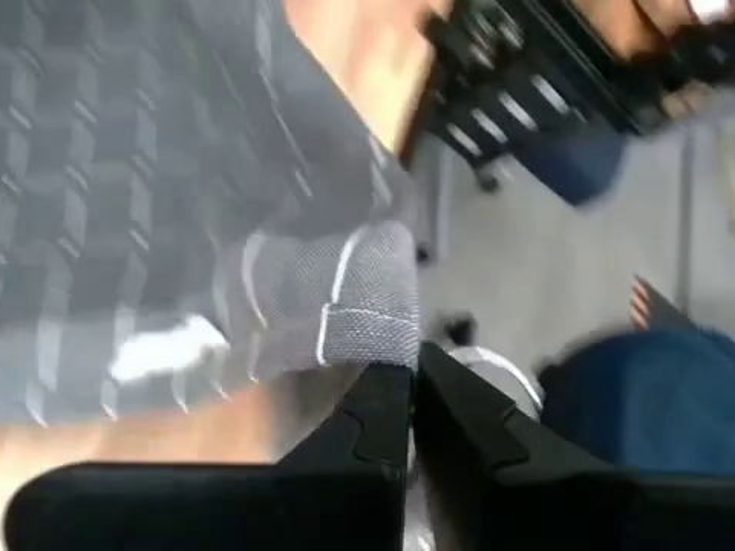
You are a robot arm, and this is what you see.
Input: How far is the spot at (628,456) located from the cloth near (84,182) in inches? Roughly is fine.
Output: roughly 21 in
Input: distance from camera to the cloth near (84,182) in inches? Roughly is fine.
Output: roughly 9 in
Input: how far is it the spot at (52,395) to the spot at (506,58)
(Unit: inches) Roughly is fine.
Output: roughly 21 in
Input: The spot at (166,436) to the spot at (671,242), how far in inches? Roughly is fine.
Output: roughly 100 in
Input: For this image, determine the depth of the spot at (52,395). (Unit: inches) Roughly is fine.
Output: roughly 8 in
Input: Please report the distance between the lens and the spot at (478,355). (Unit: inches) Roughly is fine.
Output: roughly 57 in
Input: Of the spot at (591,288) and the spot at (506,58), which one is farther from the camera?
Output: the spot at (591,288)
